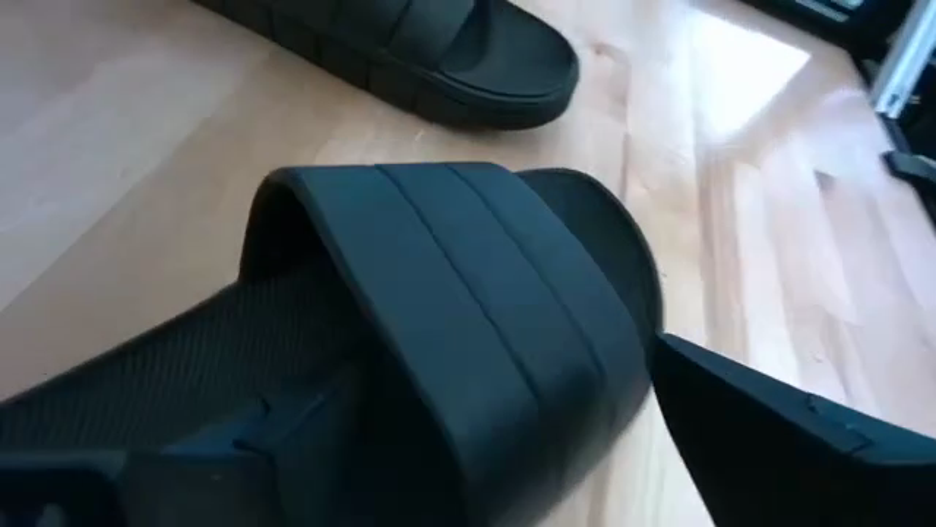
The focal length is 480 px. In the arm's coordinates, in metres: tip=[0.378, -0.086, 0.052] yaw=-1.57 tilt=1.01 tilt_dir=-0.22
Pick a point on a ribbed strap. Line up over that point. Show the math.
Ribbed strap: at (468, 309)
Spot straight below the gripper: (515, 351)
Offset right in the picture ≈ -0.012 m
Offset up in the picture ≈ 0.007 m
Picture right, in the arm's axes = (cos(yaw), sin(yaw)) = (cos(-1.57), sin(-1.57)) = (0.001, -1.000)
Picture up, in the arm's axes = (-sin(yaw), cos(yaw)) = (1.000, 0.001)
Move = offset right × picture right + offset up × picture up = -0.012 × (0.001, -1.000) + 0.007 × (1.000, 0.001) = (0.007, 0.012) m
Target = tip + move = (0.378, -0.086) + (0.007, 0.012) = (0.385, -0.074) m
Distance to move = √(0.007² + 0.012²) = 0.014 m
Lined up before the move (within 0.02 m)? 0.014 < 0.02, so yes
